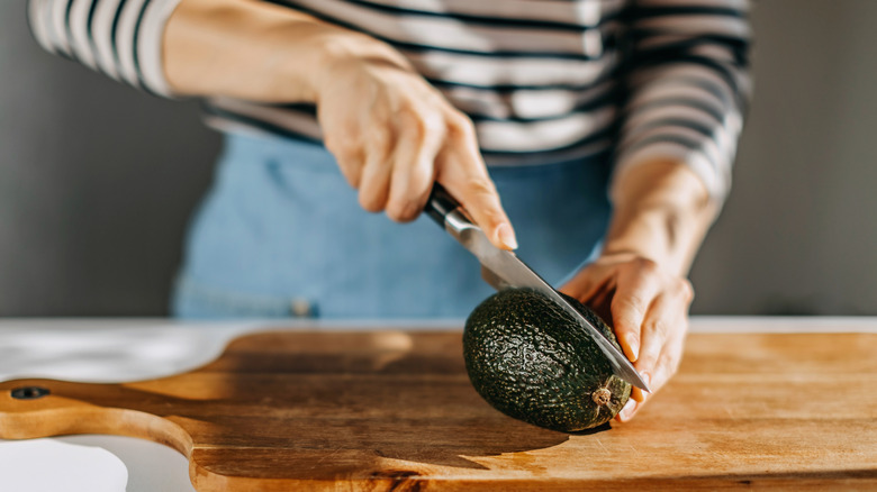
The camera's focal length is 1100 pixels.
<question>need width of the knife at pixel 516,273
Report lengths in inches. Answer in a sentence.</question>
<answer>The true width of the knife at pixel 516,273 is 0.8 inches.</answer>
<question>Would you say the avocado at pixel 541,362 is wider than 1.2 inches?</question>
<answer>Yes.</answer>
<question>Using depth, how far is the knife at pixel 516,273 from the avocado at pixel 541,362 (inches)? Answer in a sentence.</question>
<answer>From the knife at pixel 516,273 to the avocado at pixel 541,362 it is 2.9 inches.</answer>
